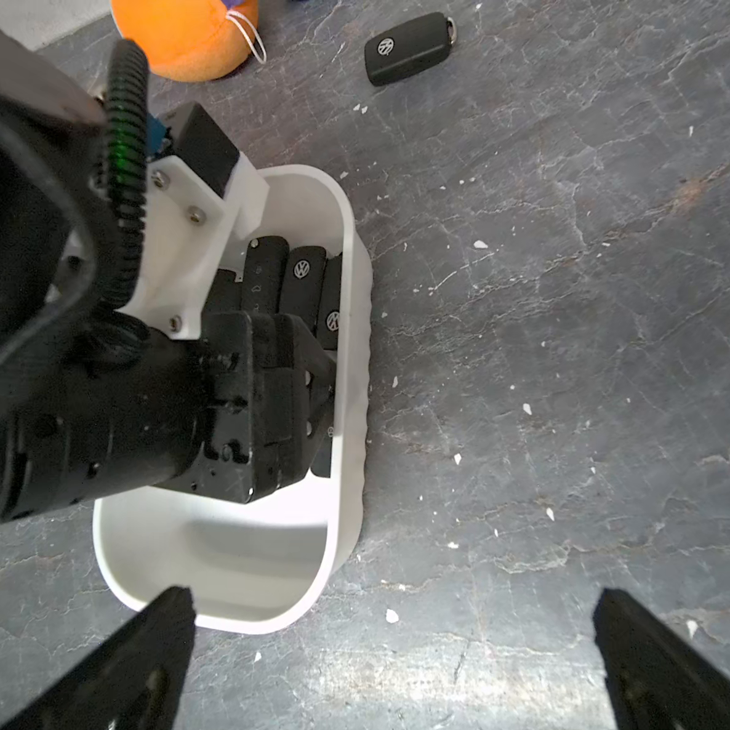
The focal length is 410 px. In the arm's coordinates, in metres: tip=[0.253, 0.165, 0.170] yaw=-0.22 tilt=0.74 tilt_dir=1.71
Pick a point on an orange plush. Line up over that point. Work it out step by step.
Orange plush: at (190, 39)
Spot straight below the gripper: (486, 524)
Error right in the picture ≈ -0.200 m
Error up in the picture ≈ 0.323 m
Picture right, in the arm's axes = (cos(yaw), sin(yaw)) = (cos(-0.22), sin(-0.22)) = (0.976, -0.218)
Picture up, in the arm's axes = (-sin(yaw), cos(yaw)) = (0.218, 0.976)
Move = error right × picture right + error up × picture up = -0.200 × (0.976, -0.218) + 0.323 × (0.218, 0.976) = (-0.125, 0.359) m
New position = tip + move = (0.253, 0.165) + (-0.125, 0.359) = (0.128, 0.524) m
Distance to move = √((-0.125)² + 0.359²) = 0.380 m
Already lined up (within 0.02 m)? 0.380 ≥ 0.02, so no
